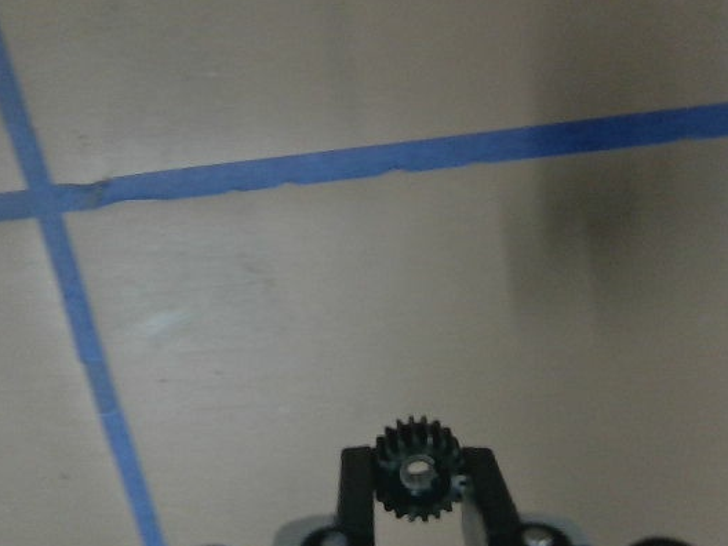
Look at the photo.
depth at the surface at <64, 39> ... 0.204 metres.
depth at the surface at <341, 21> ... 0.191 metres.
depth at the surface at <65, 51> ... 0.205 metres.
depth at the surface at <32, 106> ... 0.213 metres.
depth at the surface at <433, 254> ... 0.213 metres.
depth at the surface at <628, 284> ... 0.208 metres.
